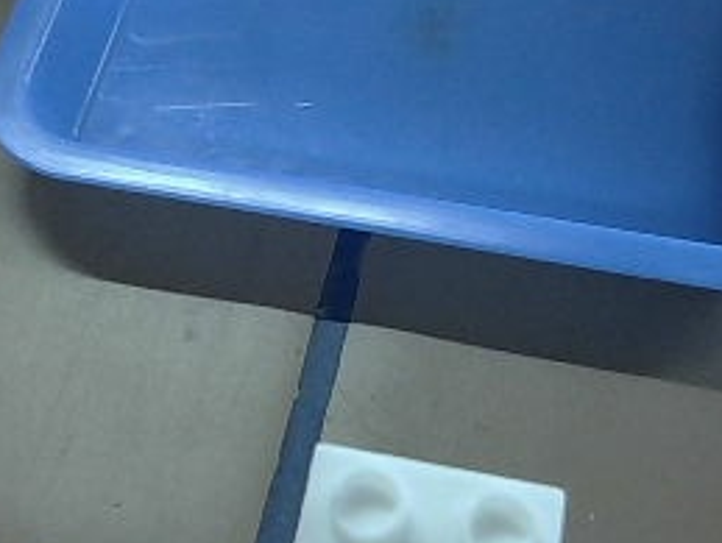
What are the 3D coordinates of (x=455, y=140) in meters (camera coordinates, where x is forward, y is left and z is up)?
(0.418, -0.030, 0.042)

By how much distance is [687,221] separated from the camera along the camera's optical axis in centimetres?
40.1

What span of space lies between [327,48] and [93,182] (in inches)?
4.13

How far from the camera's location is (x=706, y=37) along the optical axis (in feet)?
1.439

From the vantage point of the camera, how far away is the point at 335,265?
1.297ft

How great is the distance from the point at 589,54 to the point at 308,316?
13.5 centimetres

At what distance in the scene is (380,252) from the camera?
397mm

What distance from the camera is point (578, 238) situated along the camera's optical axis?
0.361m

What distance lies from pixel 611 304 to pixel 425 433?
0.069 m

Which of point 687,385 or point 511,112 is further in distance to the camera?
point 511,112

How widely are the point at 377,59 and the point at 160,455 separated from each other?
0.510ft

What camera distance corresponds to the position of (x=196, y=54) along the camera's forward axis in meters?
0.438

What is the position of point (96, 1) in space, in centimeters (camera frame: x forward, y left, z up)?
(43.4, 8.9, 9.1)

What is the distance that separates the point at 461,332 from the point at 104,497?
11.3cm

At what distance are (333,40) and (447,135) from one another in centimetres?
5.5

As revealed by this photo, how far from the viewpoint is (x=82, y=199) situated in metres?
0.409

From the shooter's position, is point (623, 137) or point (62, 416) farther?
point (623, 137)

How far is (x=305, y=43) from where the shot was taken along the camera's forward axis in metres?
0.440

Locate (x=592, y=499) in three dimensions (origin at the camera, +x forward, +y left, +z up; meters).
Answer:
(0.357, -0.063, -0.062)

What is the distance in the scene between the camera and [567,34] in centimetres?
44.0

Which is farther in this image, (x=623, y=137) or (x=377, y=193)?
(x=623, y=137)
